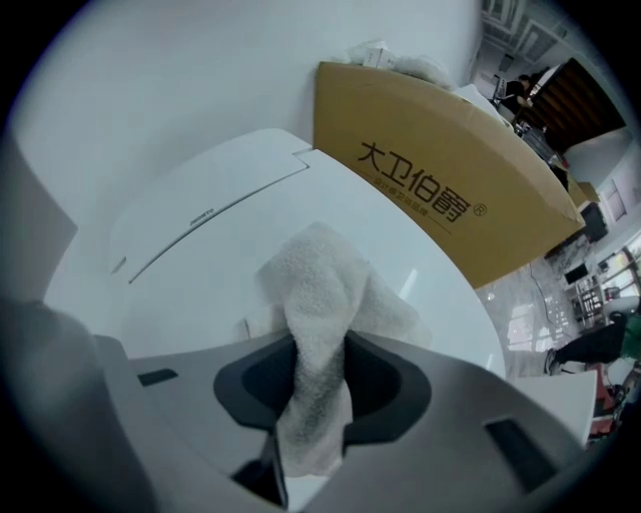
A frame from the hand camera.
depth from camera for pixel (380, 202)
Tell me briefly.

Somewhere near 19.0 centimeters.

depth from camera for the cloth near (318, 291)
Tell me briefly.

Somewhere near 10.9 centimeters.

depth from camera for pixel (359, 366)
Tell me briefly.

Somewhere near 7.9 centimeters.

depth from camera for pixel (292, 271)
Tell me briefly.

Somewhere near 11.8 centimeters.

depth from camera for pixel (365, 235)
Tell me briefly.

Somewhere near 16.4 centimeters.

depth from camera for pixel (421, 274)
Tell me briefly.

Somewhere near 14.9 centimeters.

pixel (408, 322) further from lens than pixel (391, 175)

nope

